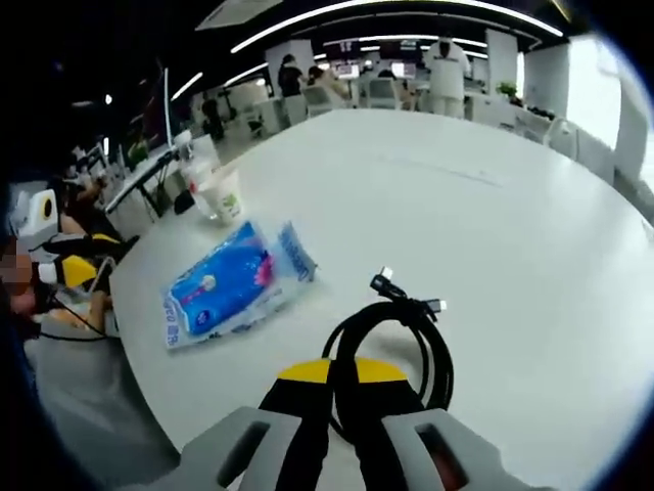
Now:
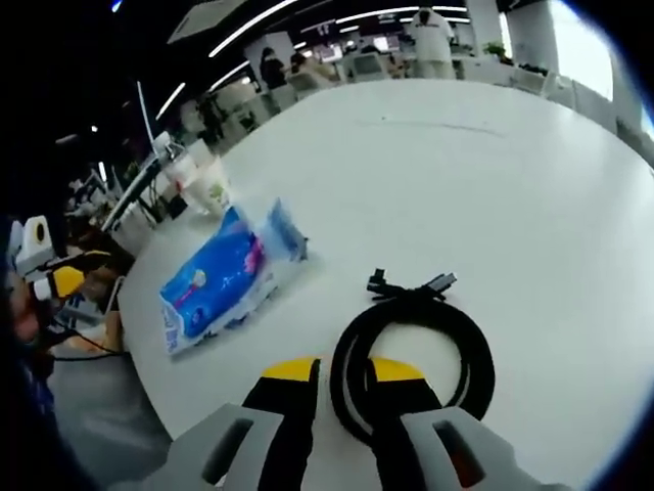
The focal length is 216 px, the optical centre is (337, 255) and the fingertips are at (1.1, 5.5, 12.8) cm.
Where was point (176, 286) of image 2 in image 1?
[185, 287]
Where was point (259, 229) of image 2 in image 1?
[271, 248]
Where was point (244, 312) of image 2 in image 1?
[252, 320]
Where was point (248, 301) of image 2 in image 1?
[256, 310]
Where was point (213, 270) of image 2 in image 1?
[223, 277]
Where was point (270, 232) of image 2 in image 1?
[280, 252]
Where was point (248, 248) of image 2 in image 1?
[259, 262]
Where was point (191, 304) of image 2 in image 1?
[198, 305]
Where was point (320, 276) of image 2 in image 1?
[325, 297]
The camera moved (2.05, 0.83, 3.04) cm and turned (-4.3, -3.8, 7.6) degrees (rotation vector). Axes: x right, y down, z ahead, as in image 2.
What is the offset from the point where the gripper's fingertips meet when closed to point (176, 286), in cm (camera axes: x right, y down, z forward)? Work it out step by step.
In image 1: (185, 287)
Lens distortion: too large to triangulate
Depth ≈ 18.3 cm
Right of the camera ≈ -17.3 cm
Down from the camera ≈ 3.4 cm
From the fingertips = (right, down, depth) - fingertips = (-17.3, 3.4, 18.3) - (1.1, 5.5, 12.8) = (-18.4, -2.1, 5.5) cm
Would closing now pinch that exact spot? no
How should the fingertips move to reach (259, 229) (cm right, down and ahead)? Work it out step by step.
In image 1: (271, 248)
Lens distortion: small
Corrected for the turn = (271, 248) rotated by (4.3, 3.8, -7.6) degrees = (285, 240)
Parallax in x = 285 - 259 = 26 px
Pixels from centre = 285 - 337 = -52 px
Depth = (focal length * move right - pixels from centre * move ahead) / parallax = (216 * 2.05 - (-52) * 3.04) / 26 = (442.8 - (-158.08)) / 26 = 600.88 / 26 = 23.1 cm
Right of the camera ≈ -8.7 cm
Down from the camera ≈ -2.8 cm
From the fingertips = (right, down, depth) - fingertips = (-8.7, -2.8, 23.1) - (1.1, 5.5, 12.8) = (-9.8, -8.3, 10.3) cm
Would closing now pinch that exact spot? no
